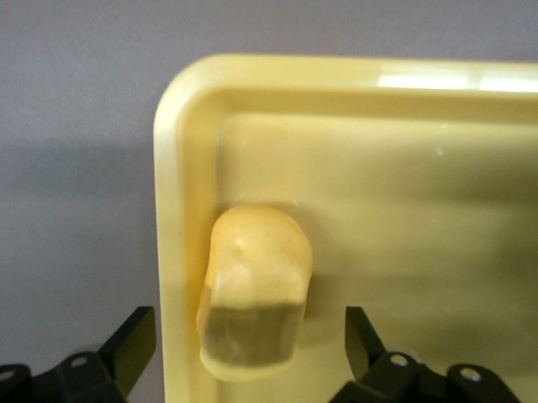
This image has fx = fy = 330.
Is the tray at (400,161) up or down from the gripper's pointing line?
up

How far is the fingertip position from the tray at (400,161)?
0.118 meters

